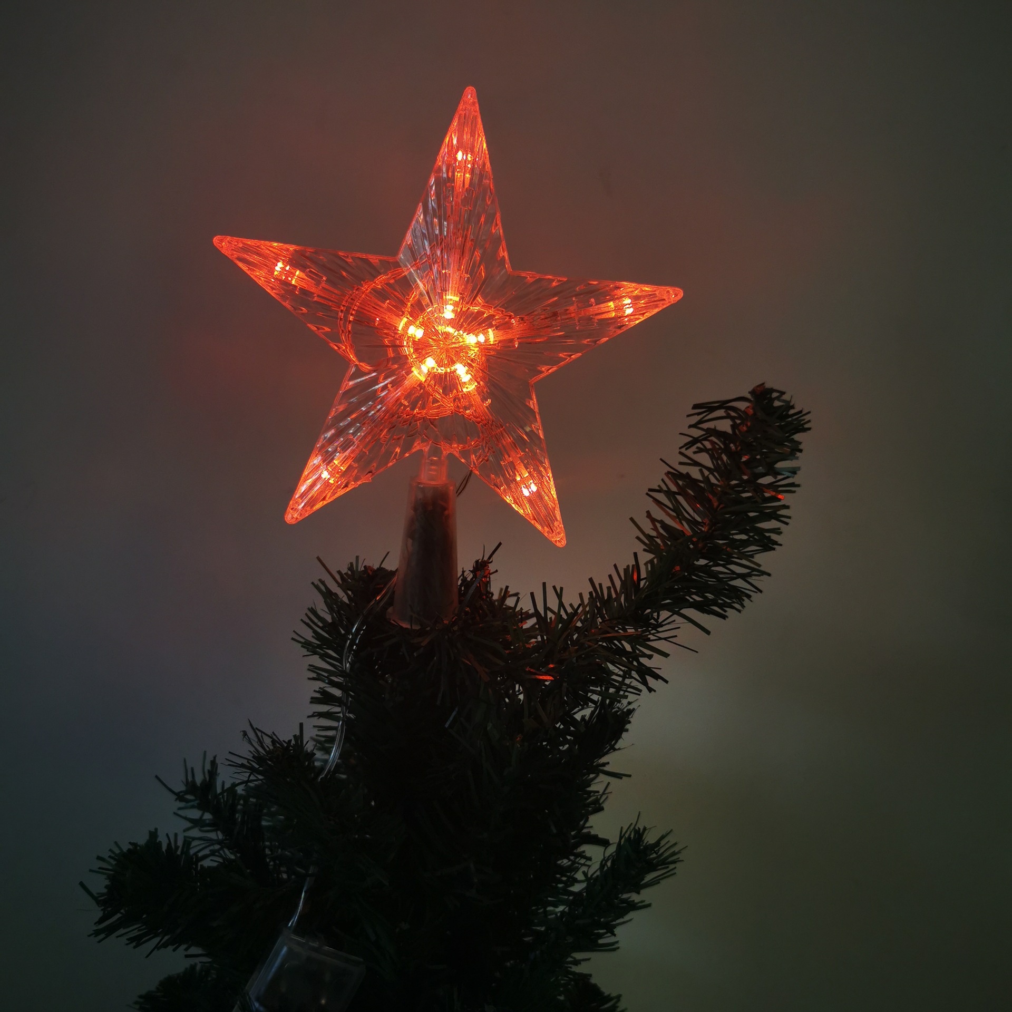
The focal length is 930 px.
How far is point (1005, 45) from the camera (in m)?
0.402
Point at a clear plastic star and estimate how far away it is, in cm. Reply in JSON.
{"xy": [441, 339], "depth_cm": 29.2}
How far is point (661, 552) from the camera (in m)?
0.279
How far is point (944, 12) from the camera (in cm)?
40.5
